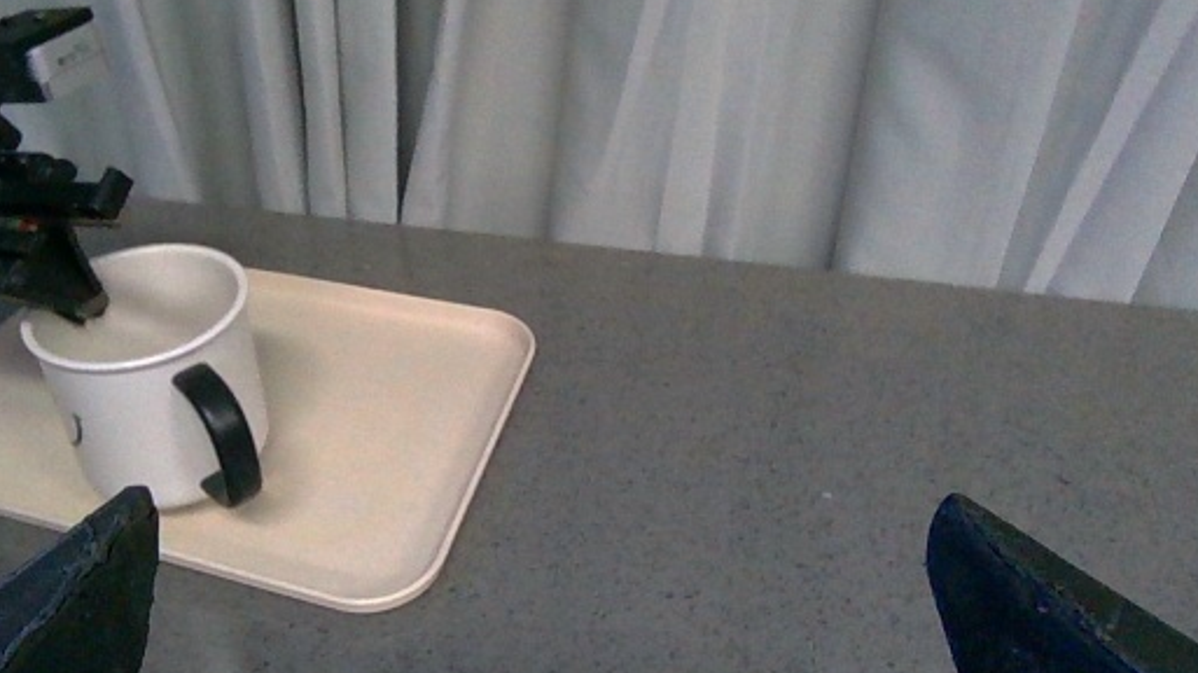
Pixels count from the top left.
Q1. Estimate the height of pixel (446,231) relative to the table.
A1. 0.0 inches

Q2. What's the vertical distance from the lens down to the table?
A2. 12.2 inches

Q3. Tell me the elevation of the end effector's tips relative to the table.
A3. 9.4 inches

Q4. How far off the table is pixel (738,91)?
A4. 4.7 inches

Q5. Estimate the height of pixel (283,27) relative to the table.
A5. 5.4 inches

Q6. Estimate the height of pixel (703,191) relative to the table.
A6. 2.0 inches

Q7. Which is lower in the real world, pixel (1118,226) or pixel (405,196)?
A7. pixel (405,196)

